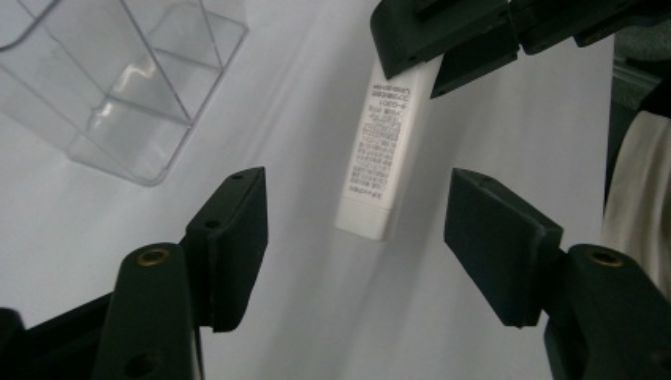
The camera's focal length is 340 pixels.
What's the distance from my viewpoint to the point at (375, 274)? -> 0.179 m
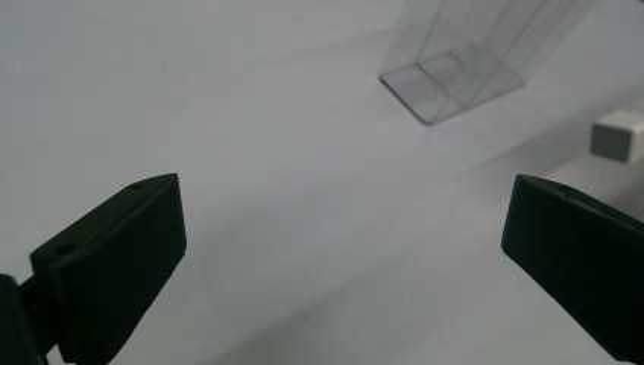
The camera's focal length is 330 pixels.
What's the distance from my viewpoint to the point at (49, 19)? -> 0.232 m
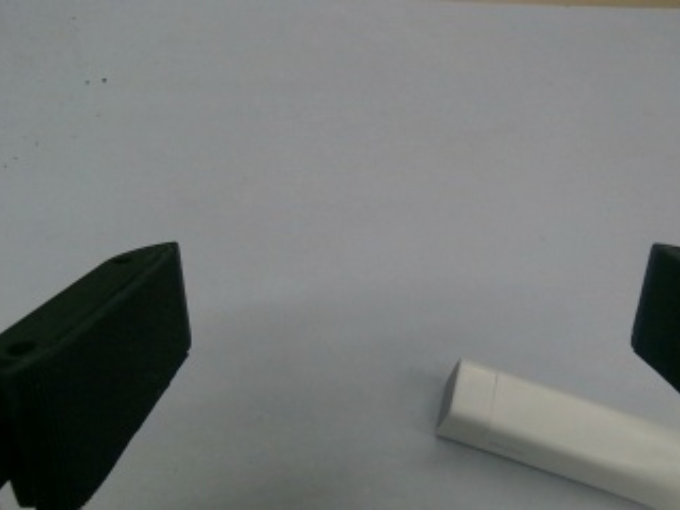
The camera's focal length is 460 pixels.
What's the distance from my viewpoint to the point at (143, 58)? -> 0.253 m
